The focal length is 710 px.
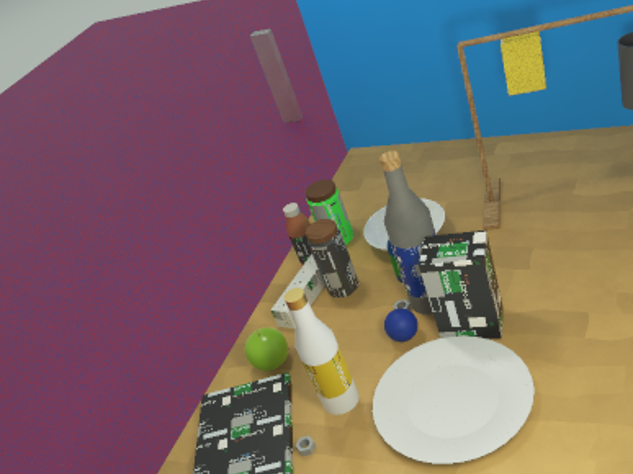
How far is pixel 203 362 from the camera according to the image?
95.41 inches

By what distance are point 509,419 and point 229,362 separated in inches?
20.76

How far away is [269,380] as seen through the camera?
3.930ft

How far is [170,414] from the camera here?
226.9cm

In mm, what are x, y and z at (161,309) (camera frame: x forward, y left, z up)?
(2752, 600, -286)

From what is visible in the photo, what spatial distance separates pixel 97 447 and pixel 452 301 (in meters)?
1.579

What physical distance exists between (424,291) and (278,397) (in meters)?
0.300

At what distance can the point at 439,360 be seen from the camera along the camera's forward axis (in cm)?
112.1

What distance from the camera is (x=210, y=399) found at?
1205 mm

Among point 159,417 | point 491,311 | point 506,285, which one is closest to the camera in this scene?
point 491,311

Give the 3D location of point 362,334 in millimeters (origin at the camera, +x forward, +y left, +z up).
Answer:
(1238, -80, -172)

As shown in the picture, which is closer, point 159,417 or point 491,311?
point 491,311

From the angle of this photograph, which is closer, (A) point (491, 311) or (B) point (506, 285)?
(A) point (491, 311)

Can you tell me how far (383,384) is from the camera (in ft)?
3.635

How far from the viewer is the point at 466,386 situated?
106.6 cm

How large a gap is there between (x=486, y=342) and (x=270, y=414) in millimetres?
363

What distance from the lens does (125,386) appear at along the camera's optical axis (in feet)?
8.045

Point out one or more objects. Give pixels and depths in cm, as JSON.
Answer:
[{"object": "jar", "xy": [329, 206], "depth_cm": 140.2}, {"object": "bottle", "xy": [406, 229], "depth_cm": 112.0}, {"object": "book", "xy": [244, 447], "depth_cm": 109.6}]
